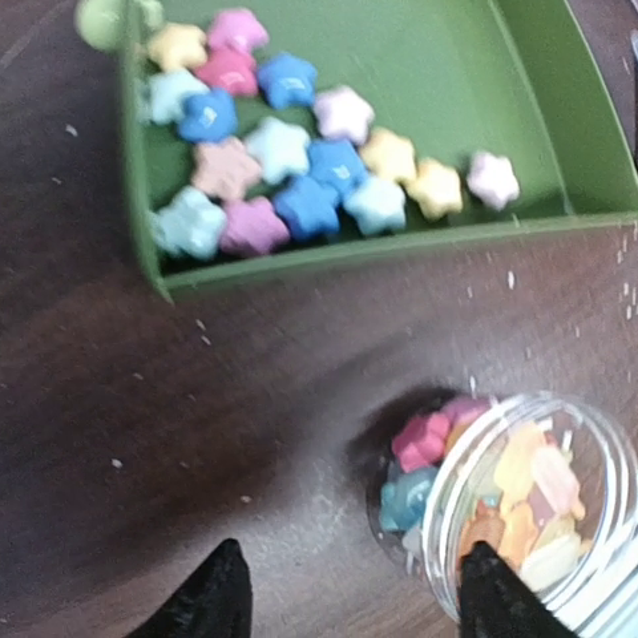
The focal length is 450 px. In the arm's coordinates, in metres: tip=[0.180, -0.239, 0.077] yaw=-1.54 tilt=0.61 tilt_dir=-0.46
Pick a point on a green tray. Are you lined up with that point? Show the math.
Green tray: pixel (464, 76)
Spot straight below the gripper: (296, 494)
Error right in the picture ~ 0.074 m
Error up in the picture ~ 0.188 m
Picture right, in the arm's axes = (cos(yaw), sin(yaw)) = (cos(-1.54), sin(-1.54)) = (0.031, -1.000)
Picture up, in the arm's axes = (-sin(yaw), cos(yaw)) = (1.000, 0.031)
Move = error right * picture right + error up * picture up = 0.074 * (0.031, -1.000) + 0.188 * (1.000, 0.031) = (0.190, -0.068) m
Target = tip + move = (0.180, -0.239) + (0.190, -0.068) = (0.370, -0.307) m
Distance to move = sqrt(0.190**2 + (-0.068)**2) = 0.202 m
Lined up (within 0.02 m)? 0.202 >= 0.02, so no
